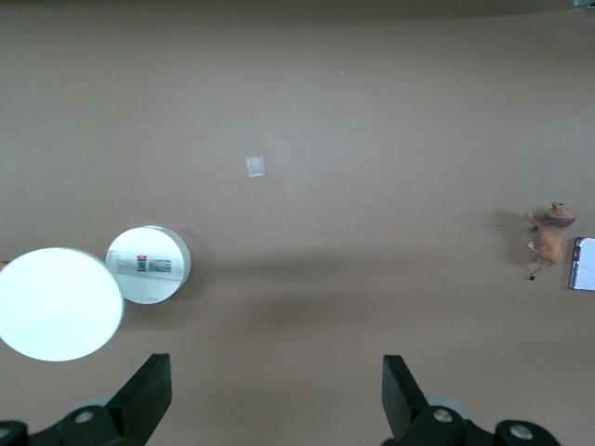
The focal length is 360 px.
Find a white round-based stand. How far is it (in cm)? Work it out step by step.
Location: (147, 259)
Edge pixels: (132, 229), (169, 296)
Apparent size = √((169 − 132)² + (296 − 229)²) = 77 px
Physical size ≈ 11.5 cm
Distance = focal length × physical size / apparent size = 360 × 11.5 / 77 = 53.8 cm
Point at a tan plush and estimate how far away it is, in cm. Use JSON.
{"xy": [554, 223], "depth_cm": 53.0}
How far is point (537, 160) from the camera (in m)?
0.570
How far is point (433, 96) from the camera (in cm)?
55.6
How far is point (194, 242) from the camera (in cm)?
57.1
